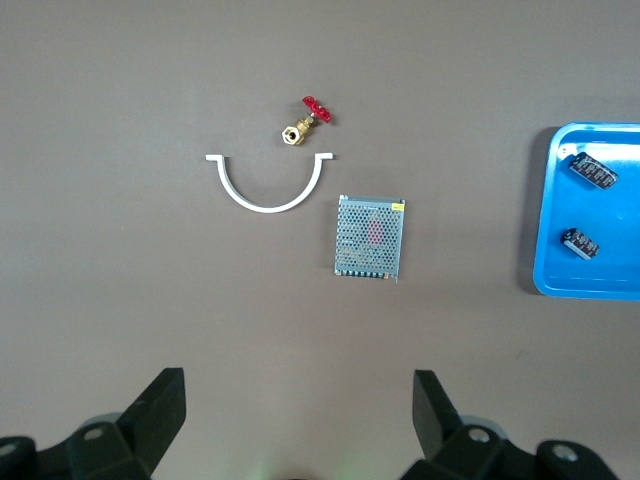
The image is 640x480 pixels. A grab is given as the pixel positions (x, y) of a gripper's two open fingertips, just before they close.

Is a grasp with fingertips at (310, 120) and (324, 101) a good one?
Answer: Yes

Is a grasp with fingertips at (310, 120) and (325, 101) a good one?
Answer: Yes

